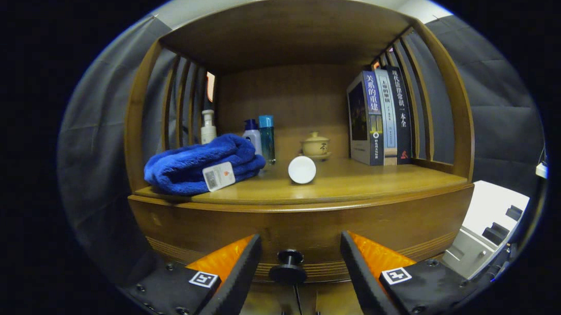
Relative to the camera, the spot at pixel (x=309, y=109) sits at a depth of 20.7 in.
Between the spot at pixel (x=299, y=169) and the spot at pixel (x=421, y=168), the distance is 9.6 in.
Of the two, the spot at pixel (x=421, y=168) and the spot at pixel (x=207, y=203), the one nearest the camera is the spot at pixel (x=207, y=203).
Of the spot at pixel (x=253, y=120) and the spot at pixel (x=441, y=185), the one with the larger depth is the spot at pixel (x=253, y=120).
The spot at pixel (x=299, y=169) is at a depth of 8.8 in.
